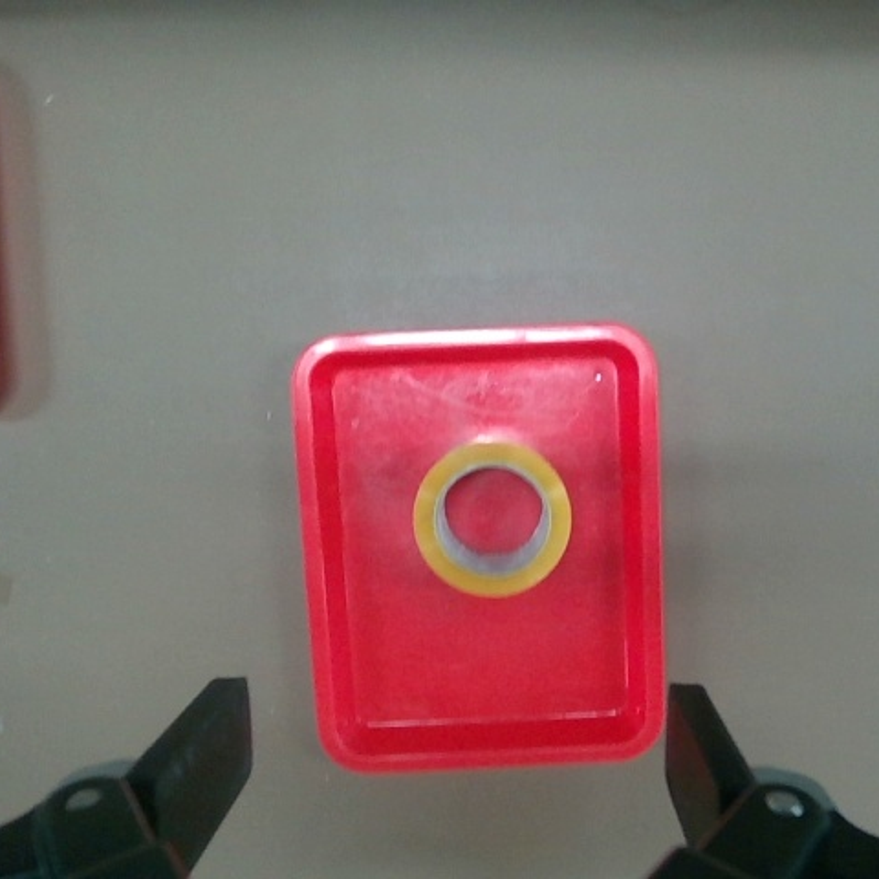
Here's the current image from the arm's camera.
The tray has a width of 26.4 cm.
